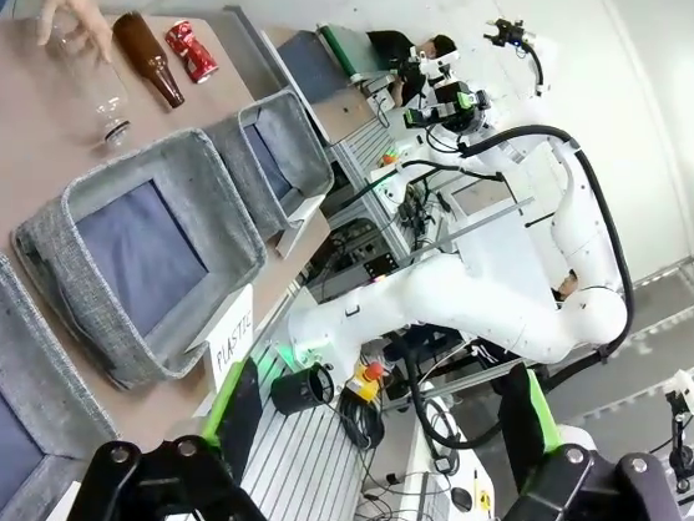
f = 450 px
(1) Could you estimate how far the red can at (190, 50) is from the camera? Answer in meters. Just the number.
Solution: 0.774
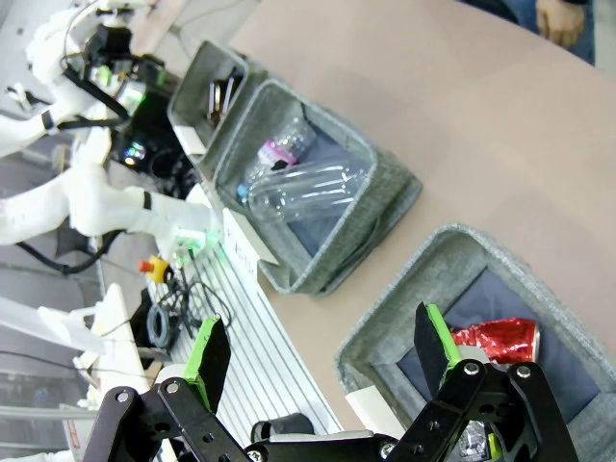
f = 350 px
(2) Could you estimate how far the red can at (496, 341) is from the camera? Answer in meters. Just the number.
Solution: 0.296
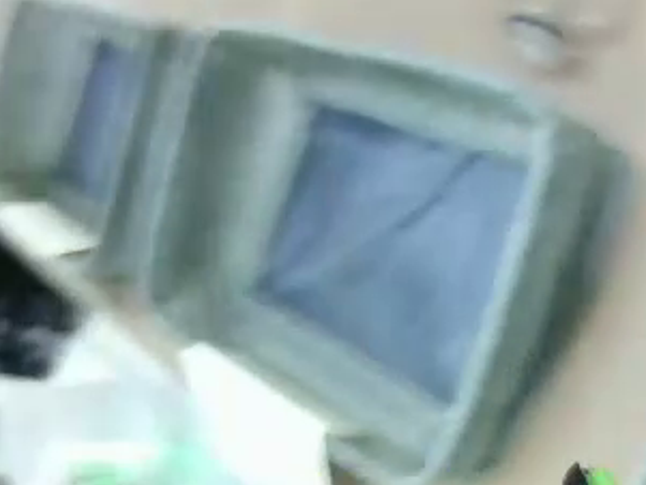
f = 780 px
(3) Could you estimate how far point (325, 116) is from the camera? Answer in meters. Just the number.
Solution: 0.587
